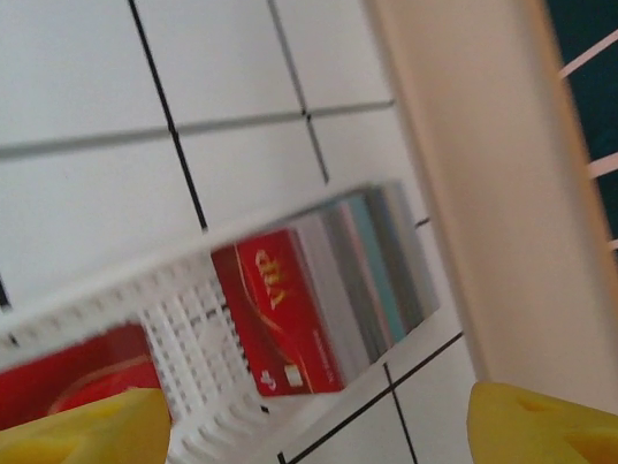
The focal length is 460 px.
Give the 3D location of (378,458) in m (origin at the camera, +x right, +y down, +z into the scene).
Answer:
(0.046, 0.152, 0.301)

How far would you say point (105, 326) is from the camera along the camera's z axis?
20.7cm

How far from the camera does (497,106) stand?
13.98 inches

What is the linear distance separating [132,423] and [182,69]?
22.6cm

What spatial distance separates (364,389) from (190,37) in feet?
0.811

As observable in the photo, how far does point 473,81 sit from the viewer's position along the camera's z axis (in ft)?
1.190

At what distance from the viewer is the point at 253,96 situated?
28.9 cm

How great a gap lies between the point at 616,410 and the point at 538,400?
355mm

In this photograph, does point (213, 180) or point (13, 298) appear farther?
point (213, 180)

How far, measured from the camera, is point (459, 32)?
36.0 centimetres

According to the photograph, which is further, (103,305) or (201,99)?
(201,99)

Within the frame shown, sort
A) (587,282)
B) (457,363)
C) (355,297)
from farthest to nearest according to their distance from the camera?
(457,363) → (587,282) → (355,297)

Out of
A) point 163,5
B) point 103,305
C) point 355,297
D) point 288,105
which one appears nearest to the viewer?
point 103,305

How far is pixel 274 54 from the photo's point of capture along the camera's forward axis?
306mm

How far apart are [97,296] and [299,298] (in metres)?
0.095

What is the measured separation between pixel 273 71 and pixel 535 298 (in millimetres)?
273

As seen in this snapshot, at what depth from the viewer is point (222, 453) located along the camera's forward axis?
9.23 inches

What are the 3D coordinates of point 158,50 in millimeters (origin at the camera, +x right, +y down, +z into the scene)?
(-84, -101, 253)

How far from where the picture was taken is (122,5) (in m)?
0.244

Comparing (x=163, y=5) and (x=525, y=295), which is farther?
(x=525, y=295)

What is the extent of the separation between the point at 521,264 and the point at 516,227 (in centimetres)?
3.1

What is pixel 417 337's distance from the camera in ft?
1.134

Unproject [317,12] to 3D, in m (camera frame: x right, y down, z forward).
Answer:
(0.006, -0.164, 0.340)
